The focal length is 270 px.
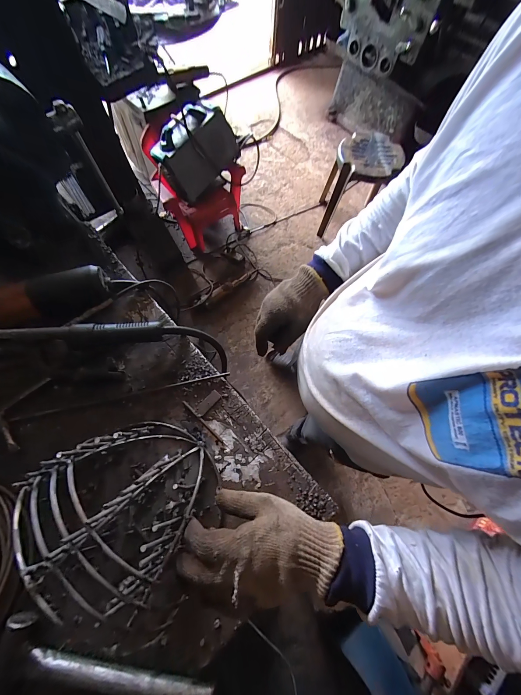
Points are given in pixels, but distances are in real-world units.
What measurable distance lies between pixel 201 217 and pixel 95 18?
2.294 feet

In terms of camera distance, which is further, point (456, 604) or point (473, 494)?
point (456, 604)

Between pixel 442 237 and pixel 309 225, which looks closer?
pixel 442 237

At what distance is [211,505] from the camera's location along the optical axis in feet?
1.220

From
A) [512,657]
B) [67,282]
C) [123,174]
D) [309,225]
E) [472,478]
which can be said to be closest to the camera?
[472,478]

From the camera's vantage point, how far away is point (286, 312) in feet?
1.426

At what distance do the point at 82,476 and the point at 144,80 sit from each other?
1248 mm

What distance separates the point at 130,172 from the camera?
1.271 m

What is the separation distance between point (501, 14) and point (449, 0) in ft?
0.768

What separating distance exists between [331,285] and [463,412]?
286 mm

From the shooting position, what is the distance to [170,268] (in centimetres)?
154.0

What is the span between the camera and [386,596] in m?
0.247

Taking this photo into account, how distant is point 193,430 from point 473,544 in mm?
353

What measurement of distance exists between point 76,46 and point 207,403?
122.6 centimetres

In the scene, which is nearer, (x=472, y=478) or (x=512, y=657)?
(x=472, y=478)

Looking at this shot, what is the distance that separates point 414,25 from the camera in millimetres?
1295

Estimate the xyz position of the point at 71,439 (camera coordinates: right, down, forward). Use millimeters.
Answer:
(-288, 140, 415)

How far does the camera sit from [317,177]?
1813mm

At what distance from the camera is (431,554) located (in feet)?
0.894

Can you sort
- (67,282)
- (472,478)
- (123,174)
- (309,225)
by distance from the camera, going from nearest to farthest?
(472,478) < (67,282) < (123,174) < (309,225)

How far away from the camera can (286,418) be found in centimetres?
127.9

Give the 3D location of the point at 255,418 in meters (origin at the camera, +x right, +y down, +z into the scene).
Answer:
(-0.007, 0.106, 0.410)

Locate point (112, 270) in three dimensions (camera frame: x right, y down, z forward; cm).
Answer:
(-27.9, -14.6, 51.5)
